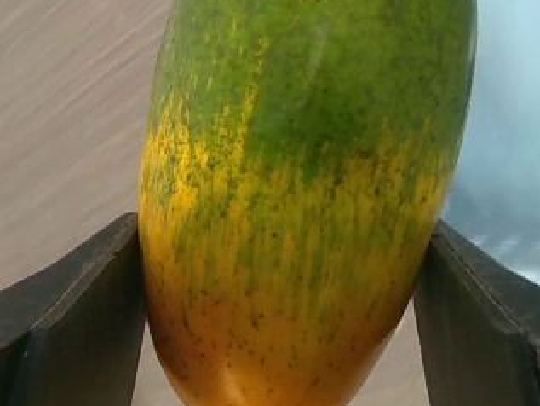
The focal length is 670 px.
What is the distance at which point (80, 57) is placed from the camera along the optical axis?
0.46 metres

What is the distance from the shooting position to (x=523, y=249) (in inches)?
11.34

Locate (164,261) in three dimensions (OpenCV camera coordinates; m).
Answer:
(-0.018, 0.010, 0.117)

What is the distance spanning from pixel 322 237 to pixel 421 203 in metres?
0.02

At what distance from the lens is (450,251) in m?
0.12

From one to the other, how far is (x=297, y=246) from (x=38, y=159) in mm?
412

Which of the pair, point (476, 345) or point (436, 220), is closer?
point (476, 345)

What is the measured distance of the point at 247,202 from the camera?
0.343 ft

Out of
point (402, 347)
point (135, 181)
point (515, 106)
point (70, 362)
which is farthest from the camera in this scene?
point (135, 181)

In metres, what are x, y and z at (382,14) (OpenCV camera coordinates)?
(0.017, -0.028, 0.097)

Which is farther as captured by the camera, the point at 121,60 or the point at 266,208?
the point at 121,60

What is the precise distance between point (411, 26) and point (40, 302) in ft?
0.22

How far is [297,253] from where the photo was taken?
0.11 meters

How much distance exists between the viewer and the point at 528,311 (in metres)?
0.09

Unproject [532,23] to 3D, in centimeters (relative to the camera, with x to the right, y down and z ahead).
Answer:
(12.4, -8.5, 30.5)

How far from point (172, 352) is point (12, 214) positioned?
0.41 meters

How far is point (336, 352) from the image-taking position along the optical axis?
117 millimetres

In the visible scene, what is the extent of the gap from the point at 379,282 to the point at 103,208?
361 millimetres

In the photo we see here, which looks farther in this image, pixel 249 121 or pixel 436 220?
pixel 436 220

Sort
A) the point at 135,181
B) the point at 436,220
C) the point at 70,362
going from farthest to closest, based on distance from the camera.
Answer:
the point at 135,181 → the point at 436,220 → the point at 70,362

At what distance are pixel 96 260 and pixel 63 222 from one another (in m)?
0.37

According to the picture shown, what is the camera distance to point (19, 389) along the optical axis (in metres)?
0.08

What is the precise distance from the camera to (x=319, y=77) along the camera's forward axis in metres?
0.10
